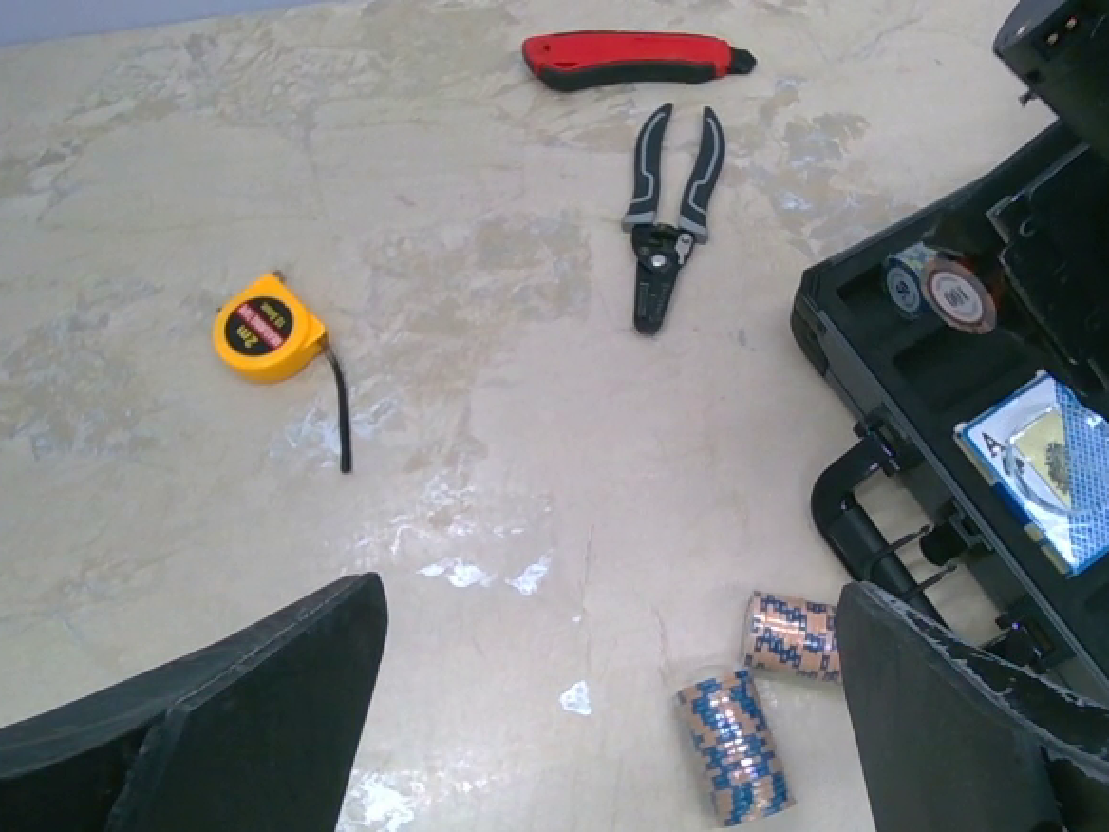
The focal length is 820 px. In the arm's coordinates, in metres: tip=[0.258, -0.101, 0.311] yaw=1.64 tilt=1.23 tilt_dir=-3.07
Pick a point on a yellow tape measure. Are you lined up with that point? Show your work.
Yellow tape measure: at (268, 333)
Where the gripper would land if lowered vertically: (631, 726)
Offset right in the picture ≈ -0.215 m
Offset up in the picture ≈ 0.217 m
Picture right, in the arm's axes = (cos(yaw), sin(yaw)) = (cos(1.64), sin(1.64)) = (-0.069, 0.998)
Picture up, in the arm's axes = (-sin(yaw), cos(yaw)) = (-0.998, -0.069)
Move = offset right · picture right + offset up · picture up = -0.215 · (-0.069, 0.998) + 0.217 · (-0.998, -0.069) = (-0.202, -0.230) m
Target = tip + move = (0.258, -0.101) + (-0.202, -0.230) = (0.056, -0.331) m
Distance to move = √((-0.202)² + (-0.230)²) = 0.306 m
Lined up (within 0.02 m)? 0.306 ≥ 0.02, so no
